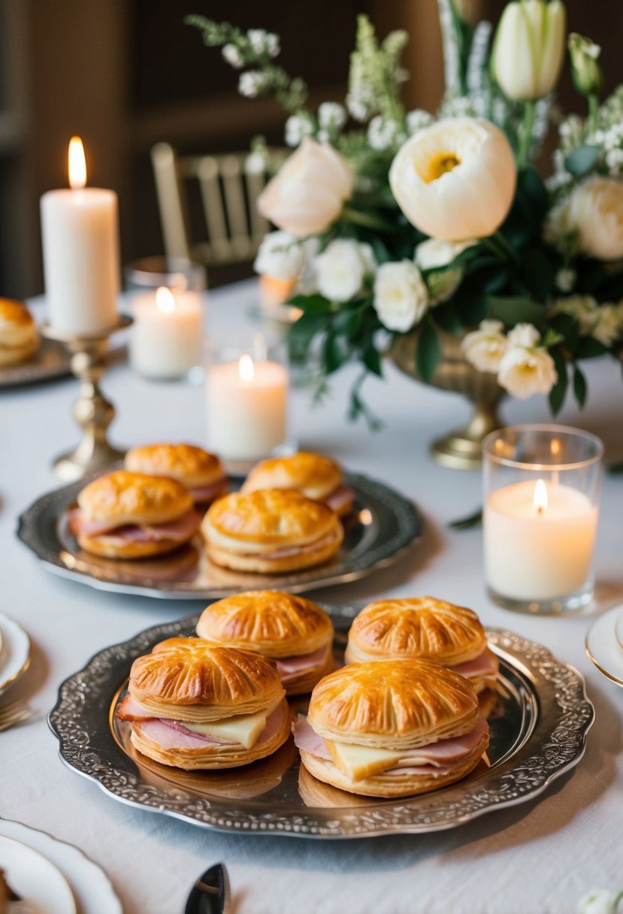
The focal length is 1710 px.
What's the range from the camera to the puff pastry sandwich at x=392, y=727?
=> Around 86.6 cm.
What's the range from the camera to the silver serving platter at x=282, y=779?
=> Around 90.3 cm.
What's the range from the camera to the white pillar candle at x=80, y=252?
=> Around 136.2 cm.
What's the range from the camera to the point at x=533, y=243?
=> Around 131.2 cm.
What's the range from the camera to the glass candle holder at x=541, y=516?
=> Around 112.1 cm.
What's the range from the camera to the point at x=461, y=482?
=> Around 137.3 cm.
